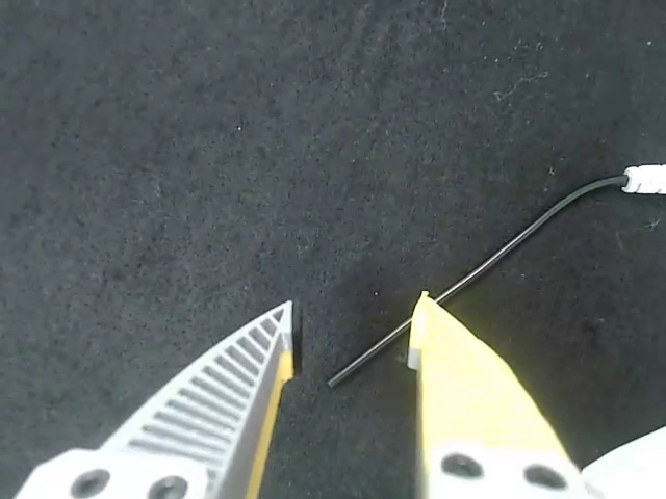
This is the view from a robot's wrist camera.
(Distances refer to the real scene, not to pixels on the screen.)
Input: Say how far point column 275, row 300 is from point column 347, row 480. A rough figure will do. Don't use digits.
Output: Seven centimetres
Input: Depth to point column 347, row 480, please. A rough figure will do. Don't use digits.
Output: Seventeen centimetres
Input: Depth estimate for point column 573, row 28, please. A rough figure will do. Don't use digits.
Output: Seventeen centimetres
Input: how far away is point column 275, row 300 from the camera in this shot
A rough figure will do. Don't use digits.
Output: Sixteen centimetres
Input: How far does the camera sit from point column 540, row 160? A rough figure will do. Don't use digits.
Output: Seventeen centimetres
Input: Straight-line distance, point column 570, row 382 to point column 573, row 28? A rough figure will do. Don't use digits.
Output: Twelve centimetres
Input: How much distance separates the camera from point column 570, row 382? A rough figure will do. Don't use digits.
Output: Seventeen centimetres
